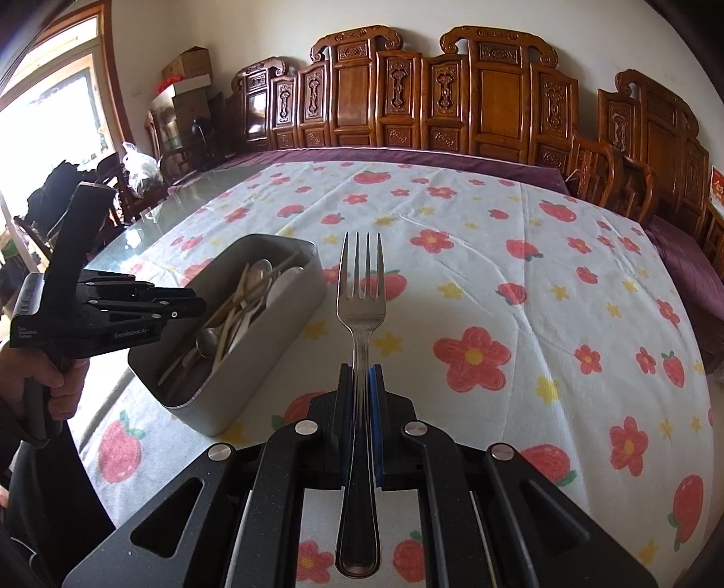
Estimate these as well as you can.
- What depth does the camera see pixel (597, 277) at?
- 10.8 in
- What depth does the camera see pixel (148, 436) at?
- 7.5 in
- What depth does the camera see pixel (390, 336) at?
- 10.0 in
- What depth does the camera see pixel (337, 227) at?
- 16.0 in
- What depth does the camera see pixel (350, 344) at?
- 9.9 in
